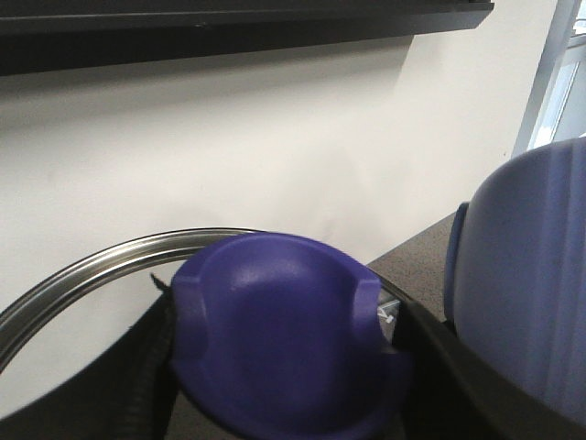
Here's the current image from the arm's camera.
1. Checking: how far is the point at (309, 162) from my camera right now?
42.8 cm
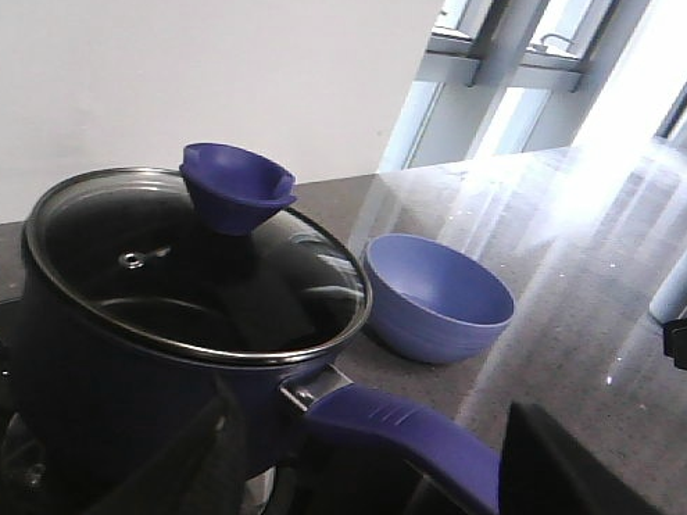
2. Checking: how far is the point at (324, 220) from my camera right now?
78.0 cm
